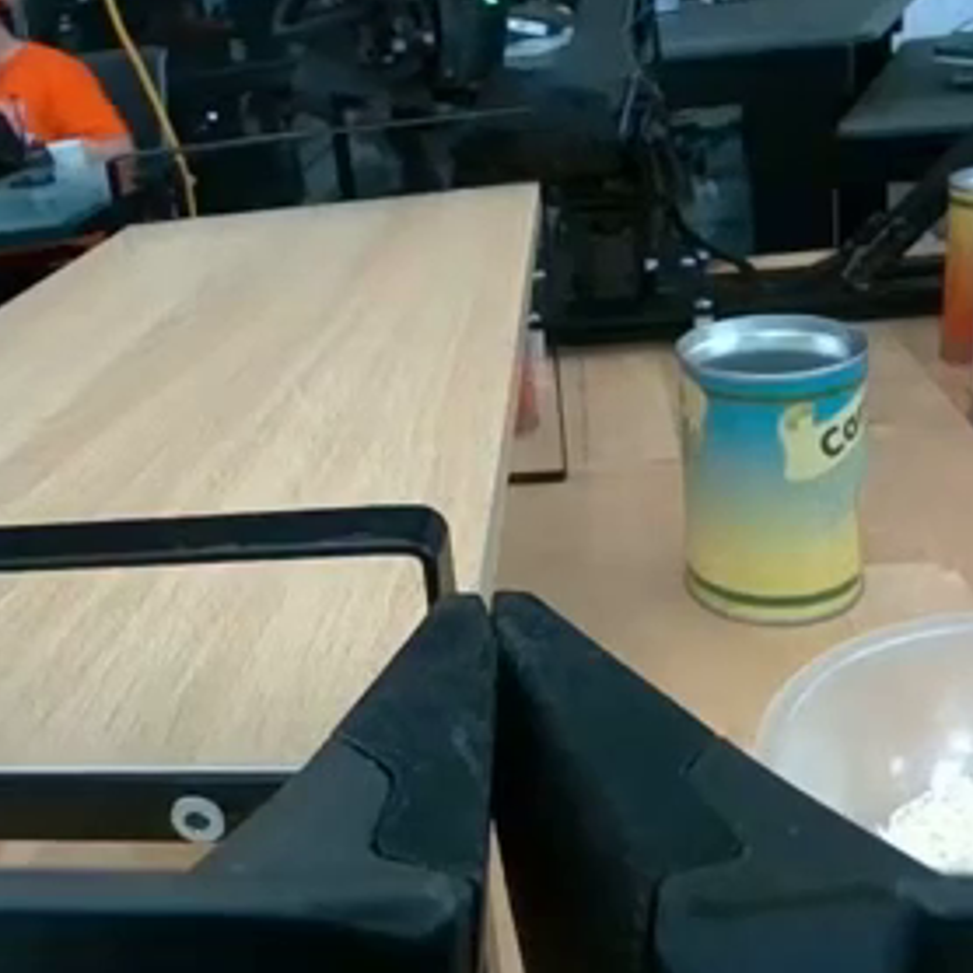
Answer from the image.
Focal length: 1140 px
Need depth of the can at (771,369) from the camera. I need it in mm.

400 millimeters

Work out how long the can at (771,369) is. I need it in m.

0.114 meters

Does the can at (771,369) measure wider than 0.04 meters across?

yes

